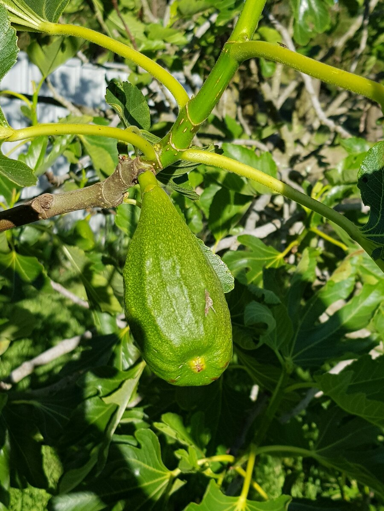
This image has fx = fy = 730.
- How far from the camera would you say the unripe green fig located at (x=173, y=296) is? Report lengths in millimeters. Answer in JSON.
- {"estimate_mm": 275}
- Quick one: depth of the sunlit leaf located at (x=129, y=104)? Report lengths in millimeters. Answer in JSON.
- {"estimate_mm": 322}
- How far does the bare gray twig located at (x=309, y=82) lie from the point of view of this shot? Report lengths in millimeters. Answer in JSON.
- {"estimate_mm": 656}
- I'd like to know the distance between the shaded leaf located at (x=53, y=53) and the bare gray twig located at (x=309, y=82). Report lengths in millimeters. Answer in JSON.
- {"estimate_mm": 253}
- Quick one: depth of the shaded leaf located at (x=53, y=53)? Report lengths in millimeters. Answer in JSON.
- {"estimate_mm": 502}
